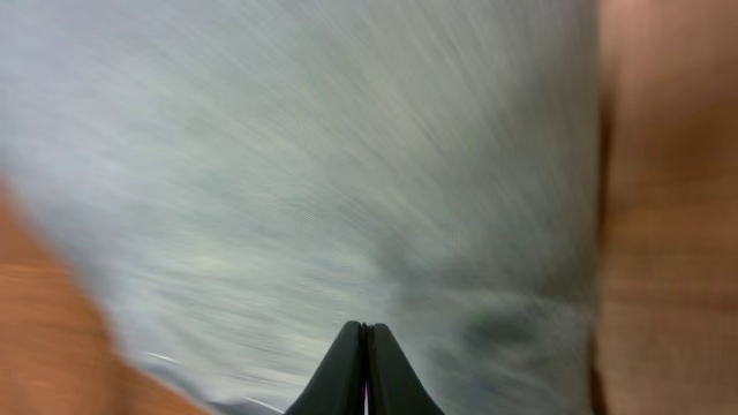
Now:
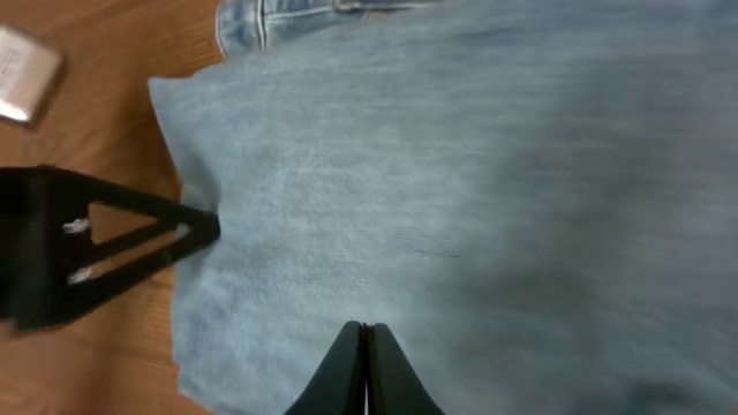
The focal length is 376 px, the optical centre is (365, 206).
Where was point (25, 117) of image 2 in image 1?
out of view
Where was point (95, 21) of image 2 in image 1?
out of view
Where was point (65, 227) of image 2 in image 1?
out of view
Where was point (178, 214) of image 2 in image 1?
moved
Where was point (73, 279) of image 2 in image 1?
out of view
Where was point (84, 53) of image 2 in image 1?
out of view
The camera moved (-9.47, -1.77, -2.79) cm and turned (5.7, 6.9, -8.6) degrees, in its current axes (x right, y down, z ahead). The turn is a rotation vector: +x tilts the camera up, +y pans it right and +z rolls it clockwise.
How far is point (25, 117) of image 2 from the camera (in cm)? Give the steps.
In image 1: out of view, so can't triangulate
Depth by eye ~ 17.8 cm
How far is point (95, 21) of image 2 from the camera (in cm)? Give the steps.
In image 1: out of view, so can't triangulate
Depth by eye ~ 30.2 cm
